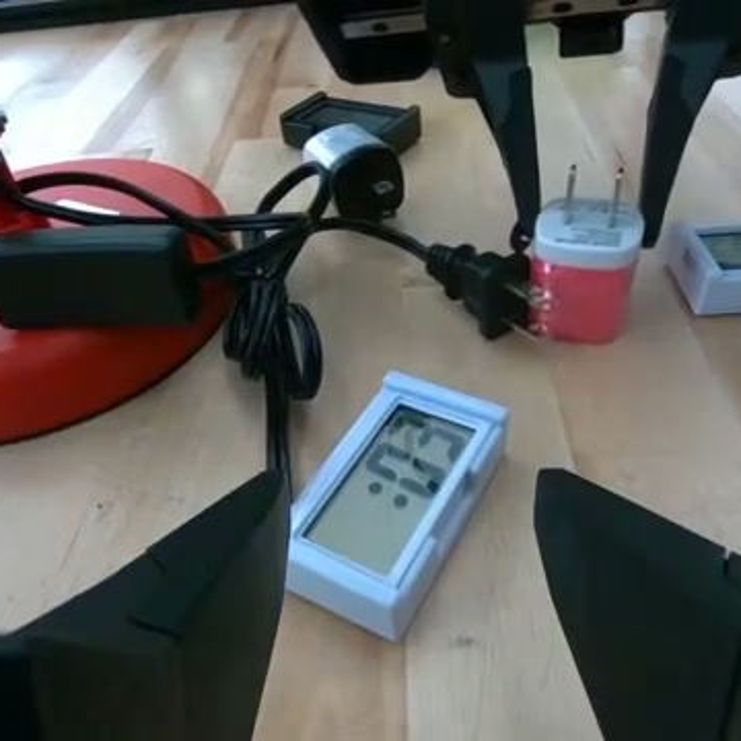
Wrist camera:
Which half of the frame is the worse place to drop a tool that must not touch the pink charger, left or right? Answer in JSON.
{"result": "right"}

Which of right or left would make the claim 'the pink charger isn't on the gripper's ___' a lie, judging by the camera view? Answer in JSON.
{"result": "right"}

